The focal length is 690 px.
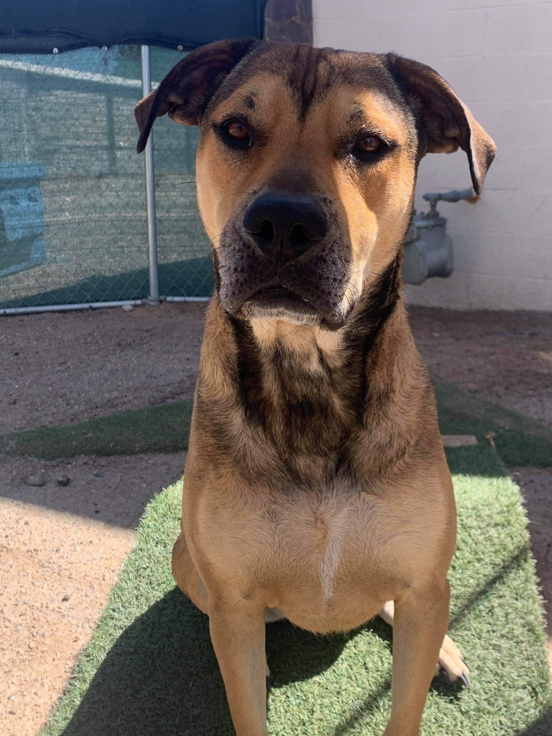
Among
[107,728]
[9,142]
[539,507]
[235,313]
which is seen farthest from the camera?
[9,142]

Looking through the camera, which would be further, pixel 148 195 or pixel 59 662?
pixel 148 195

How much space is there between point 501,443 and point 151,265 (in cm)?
424

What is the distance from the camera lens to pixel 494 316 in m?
6.45

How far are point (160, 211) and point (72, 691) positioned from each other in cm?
530

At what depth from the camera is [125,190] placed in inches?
269

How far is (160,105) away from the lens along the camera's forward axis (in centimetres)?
207

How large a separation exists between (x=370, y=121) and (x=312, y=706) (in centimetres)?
185

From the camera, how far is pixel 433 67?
6157 millimetres

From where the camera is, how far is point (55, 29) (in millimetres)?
6070

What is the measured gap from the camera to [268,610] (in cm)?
243

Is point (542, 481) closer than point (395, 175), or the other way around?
point (395, 175)

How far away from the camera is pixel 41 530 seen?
3.34 meters

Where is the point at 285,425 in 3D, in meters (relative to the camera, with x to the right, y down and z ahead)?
(0.03, 0.16, 1.87)

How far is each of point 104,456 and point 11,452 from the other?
549 mm

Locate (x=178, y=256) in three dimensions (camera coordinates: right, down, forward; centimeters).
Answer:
(-100, -115, 711)

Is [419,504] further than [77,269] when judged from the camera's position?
No

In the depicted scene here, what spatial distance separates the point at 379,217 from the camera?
1825 mm

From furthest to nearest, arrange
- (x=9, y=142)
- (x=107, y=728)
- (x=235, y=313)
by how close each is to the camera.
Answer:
1. (x=9, y=142)
2. (x=107, y=728)
3. (x=235, y=313)

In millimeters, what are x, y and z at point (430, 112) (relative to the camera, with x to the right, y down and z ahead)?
(484, -799, 2134)

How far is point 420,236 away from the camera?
6.00 metres

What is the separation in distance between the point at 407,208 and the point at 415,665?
1.25 m

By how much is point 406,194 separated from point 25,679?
2.11m
